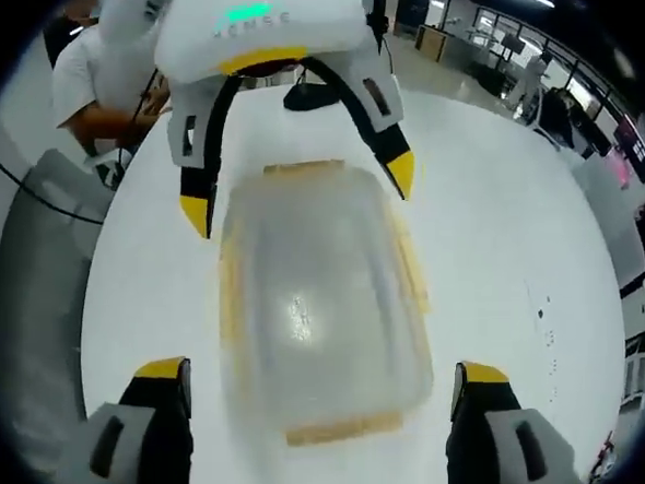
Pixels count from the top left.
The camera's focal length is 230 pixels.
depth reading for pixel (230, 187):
25 centimetres
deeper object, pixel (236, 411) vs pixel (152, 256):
pixel (152, 256)
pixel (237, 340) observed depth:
17 centimetres
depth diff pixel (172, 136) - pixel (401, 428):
-3 centimetres
